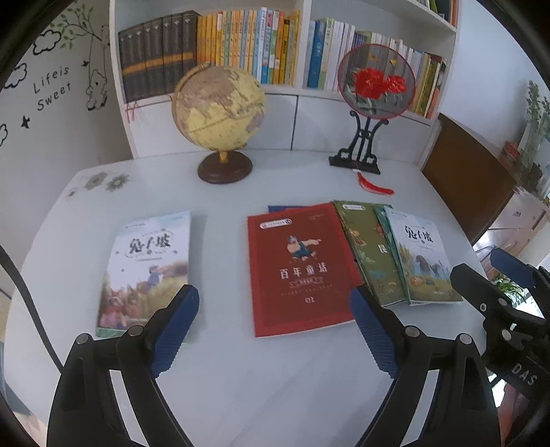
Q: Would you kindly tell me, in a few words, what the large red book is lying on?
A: The white table
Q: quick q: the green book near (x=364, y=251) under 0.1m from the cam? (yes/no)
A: no
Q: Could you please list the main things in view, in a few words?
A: Globe, books, bookshelf, white table, red round ornament on a black stand, black gripper
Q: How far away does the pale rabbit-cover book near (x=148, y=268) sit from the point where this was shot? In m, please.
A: 0.302
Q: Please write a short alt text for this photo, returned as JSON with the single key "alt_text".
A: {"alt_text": "A black robot gripper above a white table with picture books and a globe, in front of a full bookshelf"}
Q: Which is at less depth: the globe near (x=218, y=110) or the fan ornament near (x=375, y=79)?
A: globe
